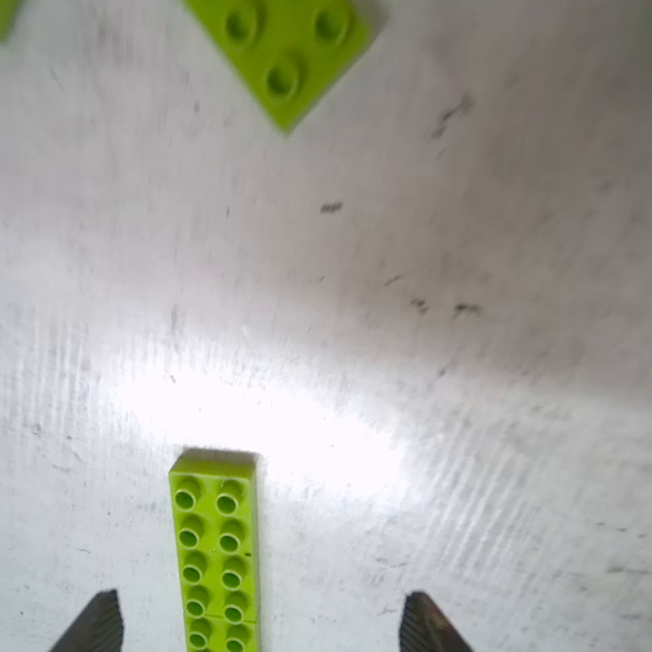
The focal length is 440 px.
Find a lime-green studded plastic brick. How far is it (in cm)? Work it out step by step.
Position in the image: (214, 485)
Endpoints: (182, 598), (256, 596)
Size in pixels = sqrt((256 - 182)^2 + (598 - 596)^2) = 74 px
Actual size: about 2.9 cm
Distance from the camera = focal length * actual size / size in pixels = 440 * 2.9 / 74 = 17.2 cm
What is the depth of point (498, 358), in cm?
13.7
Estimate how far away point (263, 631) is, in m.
0.187
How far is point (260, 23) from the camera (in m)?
0.111
